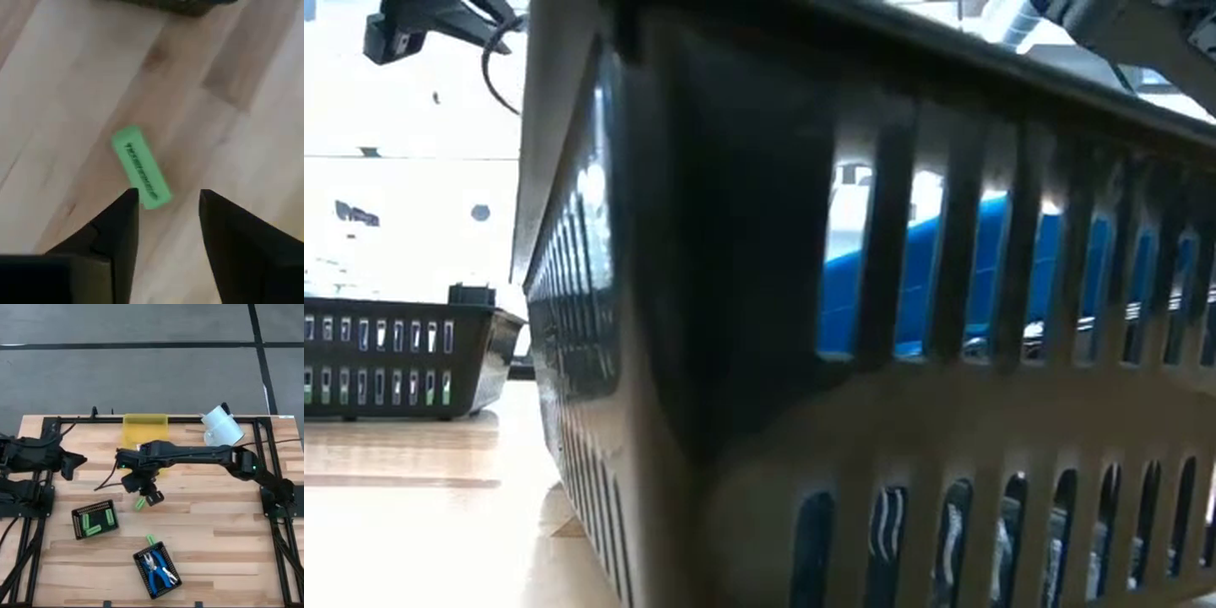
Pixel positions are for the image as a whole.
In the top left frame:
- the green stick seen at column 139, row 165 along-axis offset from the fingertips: 7.1 centimeters
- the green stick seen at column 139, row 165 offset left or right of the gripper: 1.3 centimeters to the left
